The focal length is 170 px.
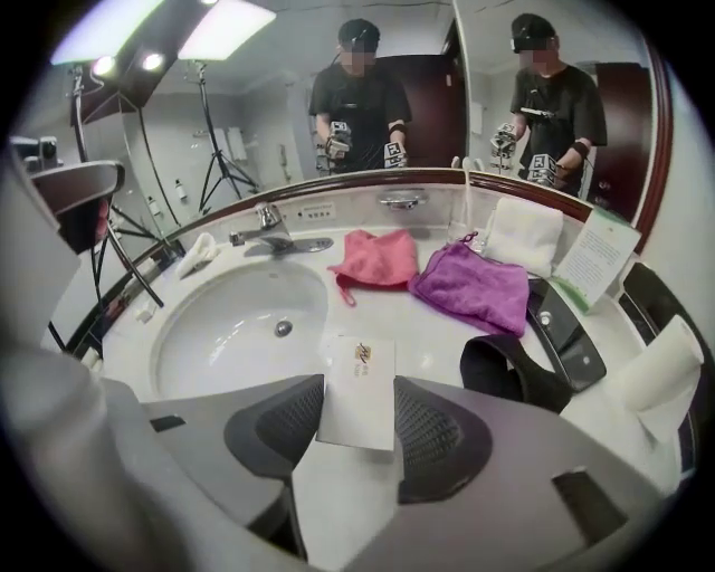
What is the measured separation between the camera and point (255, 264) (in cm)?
37.4

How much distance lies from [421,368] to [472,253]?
0.207 metres

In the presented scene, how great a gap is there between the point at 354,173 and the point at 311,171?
1.880 m

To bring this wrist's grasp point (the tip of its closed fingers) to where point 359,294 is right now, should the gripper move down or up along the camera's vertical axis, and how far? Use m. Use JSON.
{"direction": "up", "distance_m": 0.046}

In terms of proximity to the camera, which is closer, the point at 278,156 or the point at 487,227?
the point at 487,227

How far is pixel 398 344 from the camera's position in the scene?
0.553 ft

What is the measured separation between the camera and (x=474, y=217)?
31.4 cm

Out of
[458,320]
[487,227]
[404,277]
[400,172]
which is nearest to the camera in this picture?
[458,320]

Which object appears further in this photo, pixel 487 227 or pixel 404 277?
pixel 487 227

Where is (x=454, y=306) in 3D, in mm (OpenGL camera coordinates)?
(106, -19, -175)

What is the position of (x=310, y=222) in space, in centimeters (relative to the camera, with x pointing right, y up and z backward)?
(-13.8, 18.6, -44.1)

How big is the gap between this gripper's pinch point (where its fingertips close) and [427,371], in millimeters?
82

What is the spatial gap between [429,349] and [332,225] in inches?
15.26

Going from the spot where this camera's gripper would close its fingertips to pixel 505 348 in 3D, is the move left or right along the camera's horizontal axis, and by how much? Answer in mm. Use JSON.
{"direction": "right", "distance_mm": 121}

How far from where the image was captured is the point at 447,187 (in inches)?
12.24

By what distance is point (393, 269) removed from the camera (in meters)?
0.244

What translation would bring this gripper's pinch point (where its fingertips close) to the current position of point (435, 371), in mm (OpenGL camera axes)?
(77, -23, -34)

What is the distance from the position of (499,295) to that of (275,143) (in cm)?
222.7

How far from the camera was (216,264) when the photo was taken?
0.421 metres

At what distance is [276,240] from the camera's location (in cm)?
36.5

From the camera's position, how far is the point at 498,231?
9.79 inches

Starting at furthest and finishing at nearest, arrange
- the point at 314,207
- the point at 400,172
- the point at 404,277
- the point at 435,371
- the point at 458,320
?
1. the point at 314,207
2. the point at 400,172
3. the point at 404,277
4. the point at 458,320
5. the point at 435,371

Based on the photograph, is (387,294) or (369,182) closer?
(387,294)

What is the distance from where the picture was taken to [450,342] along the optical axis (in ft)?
0.522

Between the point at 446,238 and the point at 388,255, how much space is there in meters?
0.158

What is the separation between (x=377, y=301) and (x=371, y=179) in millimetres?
290

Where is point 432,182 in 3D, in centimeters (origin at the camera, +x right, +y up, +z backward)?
(15.9, 23.2, -31.3)
